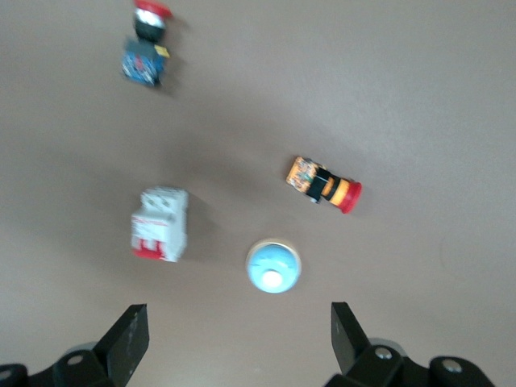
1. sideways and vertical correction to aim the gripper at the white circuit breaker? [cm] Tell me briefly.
Move 9.2 cm left and 1.5 cm up.
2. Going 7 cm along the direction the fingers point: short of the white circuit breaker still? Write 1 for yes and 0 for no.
1
